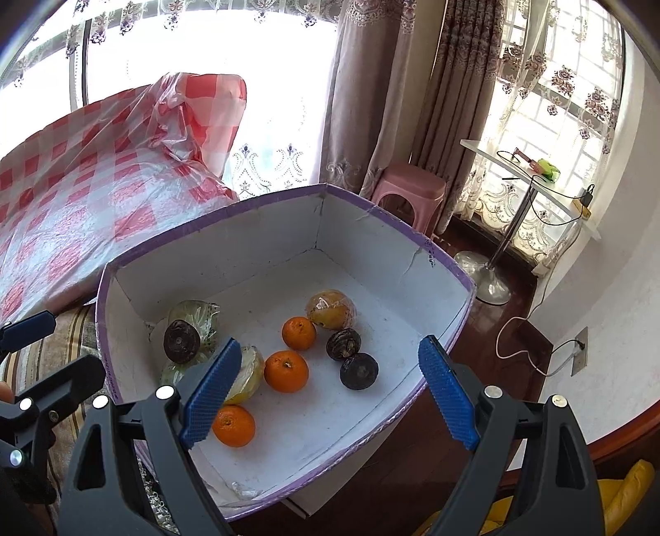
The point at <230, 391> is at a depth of 197 millimeters.
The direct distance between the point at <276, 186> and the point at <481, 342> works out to 1221 millimeters.
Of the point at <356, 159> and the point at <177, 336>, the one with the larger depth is the point at <356, 159>.
